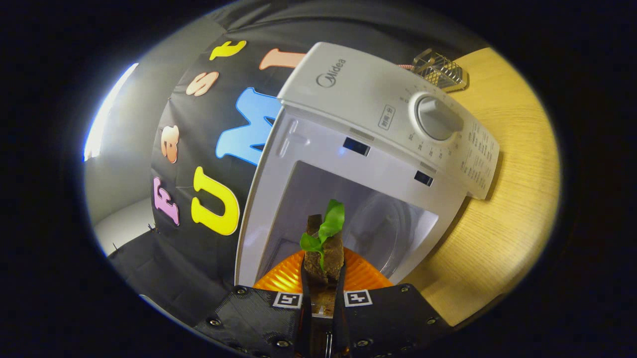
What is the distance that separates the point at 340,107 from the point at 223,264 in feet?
3.327

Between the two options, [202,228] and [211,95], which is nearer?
[211,95]

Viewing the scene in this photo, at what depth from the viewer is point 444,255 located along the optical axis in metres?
0.152

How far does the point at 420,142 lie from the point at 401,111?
31mm

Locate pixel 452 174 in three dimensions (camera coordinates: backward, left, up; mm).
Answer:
(-120, -123, 12)

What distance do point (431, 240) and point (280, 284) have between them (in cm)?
18.8

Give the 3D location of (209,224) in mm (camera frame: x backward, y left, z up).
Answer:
(-653, 570, -228)

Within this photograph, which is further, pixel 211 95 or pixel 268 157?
pixel 211 95

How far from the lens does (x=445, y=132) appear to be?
0.097 m

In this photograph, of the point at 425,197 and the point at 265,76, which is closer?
the point at 425,197

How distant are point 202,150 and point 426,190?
31.37 inches

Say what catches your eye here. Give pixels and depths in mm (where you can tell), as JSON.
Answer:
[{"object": "light wooden worktop", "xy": [512, 189]}, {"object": "orange ribbed plate", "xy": [366, 276], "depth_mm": 87}, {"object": "green leaf", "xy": [328, 226]}, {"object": "glass turntable", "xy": [393, 233]}, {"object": "small wire basket", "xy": [440, 69]}, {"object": "round dial", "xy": [435, 118], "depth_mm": 93}]

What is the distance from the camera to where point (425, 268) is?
173 mm

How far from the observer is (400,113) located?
99 mm

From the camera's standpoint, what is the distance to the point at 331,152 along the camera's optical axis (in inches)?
4.86

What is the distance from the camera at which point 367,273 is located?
0.089 metres

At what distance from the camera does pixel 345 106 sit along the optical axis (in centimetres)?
10.0

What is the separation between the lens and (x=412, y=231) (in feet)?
0.630
